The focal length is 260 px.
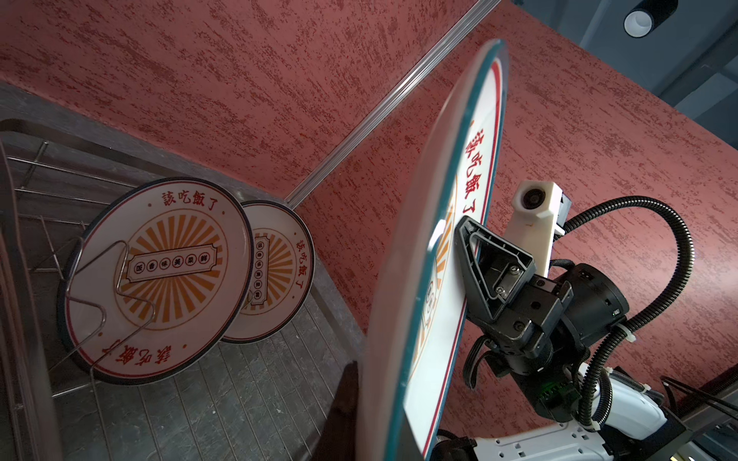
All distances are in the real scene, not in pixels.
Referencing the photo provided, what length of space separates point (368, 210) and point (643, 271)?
704mm

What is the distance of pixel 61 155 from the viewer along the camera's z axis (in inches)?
13.70

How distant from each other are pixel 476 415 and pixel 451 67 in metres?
0.95

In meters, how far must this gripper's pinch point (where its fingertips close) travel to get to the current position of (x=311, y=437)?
0.37

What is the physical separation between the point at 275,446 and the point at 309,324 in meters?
0.23

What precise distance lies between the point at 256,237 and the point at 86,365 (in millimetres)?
196

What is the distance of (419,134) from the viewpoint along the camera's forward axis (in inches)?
33.01

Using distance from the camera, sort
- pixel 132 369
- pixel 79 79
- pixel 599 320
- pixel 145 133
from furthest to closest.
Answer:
pixel 145 133 > pixel 79 79 > pixel 599 320 > pixel 132 369

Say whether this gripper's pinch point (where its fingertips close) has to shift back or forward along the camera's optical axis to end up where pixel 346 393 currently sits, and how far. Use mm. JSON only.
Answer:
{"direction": "back", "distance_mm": 17}

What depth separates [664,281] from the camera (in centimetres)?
58.5

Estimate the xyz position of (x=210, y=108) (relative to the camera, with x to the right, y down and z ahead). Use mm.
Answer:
(-334, -243, 558)

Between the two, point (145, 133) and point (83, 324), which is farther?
point (145, 133)

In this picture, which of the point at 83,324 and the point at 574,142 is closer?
the point at 83,324

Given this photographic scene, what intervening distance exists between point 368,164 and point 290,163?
25.4 centimetres

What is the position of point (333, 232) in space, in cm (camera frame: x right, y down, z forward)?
(-11.4, 1.2, 89.7)

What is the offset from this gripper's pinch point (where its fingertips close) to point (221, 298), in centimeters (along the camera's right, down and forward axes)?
(-12.9, 0.7, 13.9)

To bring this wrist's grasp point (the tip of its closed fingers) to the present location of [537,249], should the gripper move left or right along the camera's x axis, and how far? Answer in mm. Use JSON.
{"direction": "right", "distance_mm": 159}

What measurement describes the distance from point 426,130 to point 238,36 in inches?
21.90

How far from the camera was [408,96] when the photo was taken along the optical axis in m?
0.87

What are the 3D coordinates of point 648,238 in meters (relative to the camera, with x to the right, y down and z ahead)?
(0.660, 0.020, 0.605)

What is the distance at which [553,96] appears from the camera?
0.72m

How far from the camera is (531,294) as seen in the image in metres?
0.21

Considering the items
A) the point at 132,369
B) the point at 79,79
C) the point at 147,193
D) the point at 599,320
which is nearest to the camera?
the point at 132,369

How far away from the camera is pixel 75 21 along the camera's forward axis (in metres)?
0.36

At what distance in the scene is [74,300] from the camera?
23.2cm

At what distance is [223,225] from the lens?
0.26 meters

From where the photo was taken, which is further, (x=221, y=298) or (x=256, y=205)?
(x=256, y=205)
